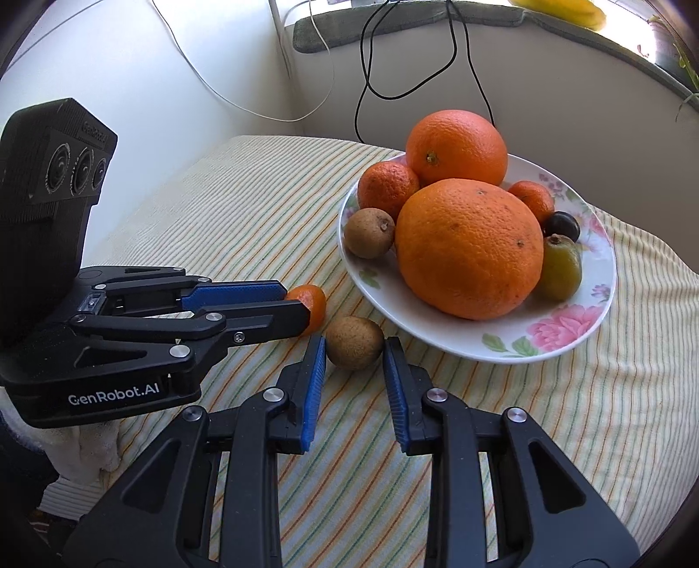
Camera-wise, point (177, 365) or point (497, 102), which is closer? Point (177, 365).
Tell me whether point (497, 439) is closer to the camera than point (266, 375). True or false? True.
how far apart point (177, 365) and point (497, 102) 455mm.
Order point (388, 414) and point (321, 261) by distance to the camera: which is closest? Point (388, 414).
Find the distance between point (321, 261) and point (497, 439). 147mm.
